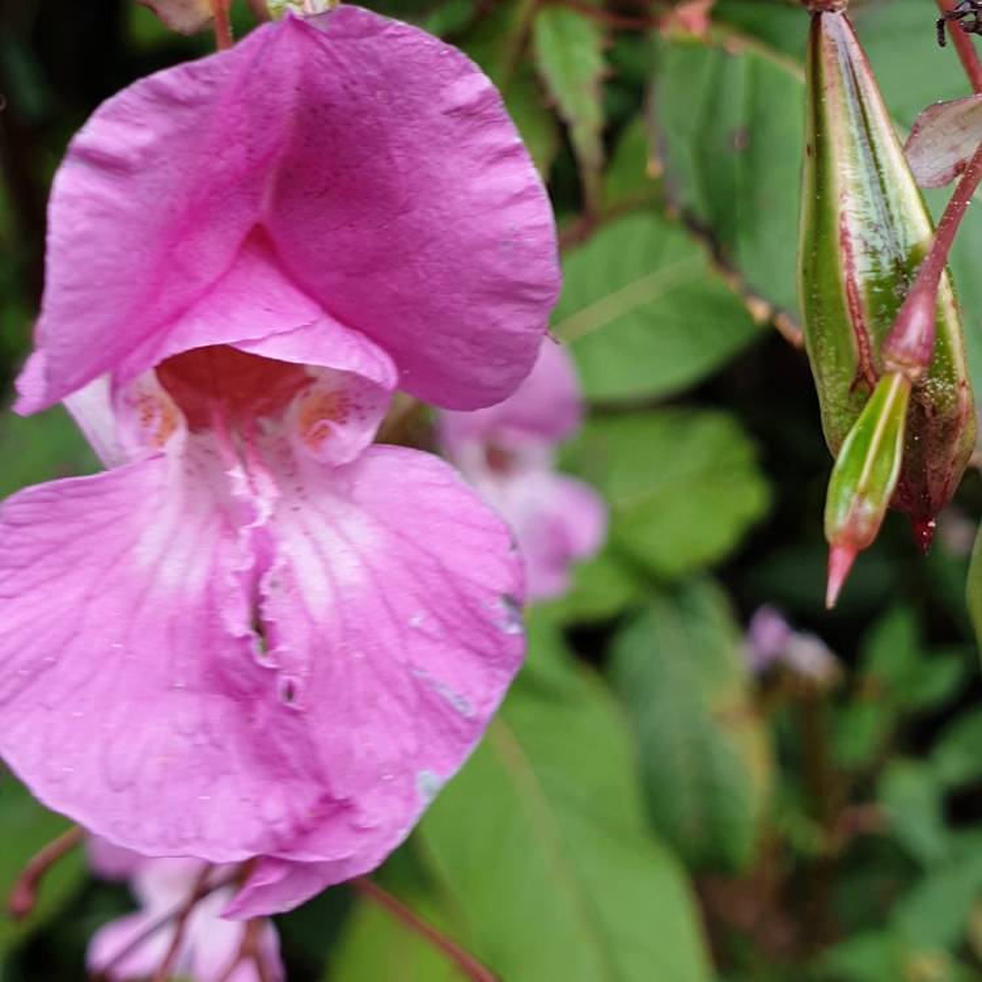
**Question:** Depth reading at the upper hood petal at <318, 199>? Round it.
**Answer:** Estimated at 4 in.

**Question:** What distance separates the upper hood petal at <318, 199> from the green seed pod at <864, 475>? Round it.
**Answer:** Looks like 1 in.

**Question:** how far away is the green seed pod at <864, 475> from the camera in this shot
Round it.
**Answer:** About 3 in from the camera.

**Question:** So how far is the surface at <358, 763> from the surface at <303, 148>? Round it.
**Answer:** Approximately 1 in.

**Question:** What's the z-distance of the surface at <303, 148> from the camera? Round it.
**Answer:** Maybe 4 in.

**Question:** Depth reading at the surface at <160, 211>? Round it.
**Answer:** It's roughly 4 in from the lens.

